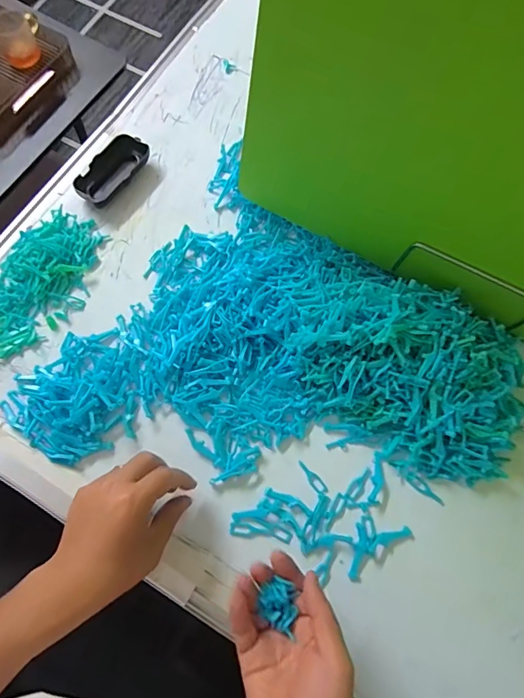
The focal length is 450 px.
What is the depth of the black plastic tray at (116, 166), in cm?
59.2
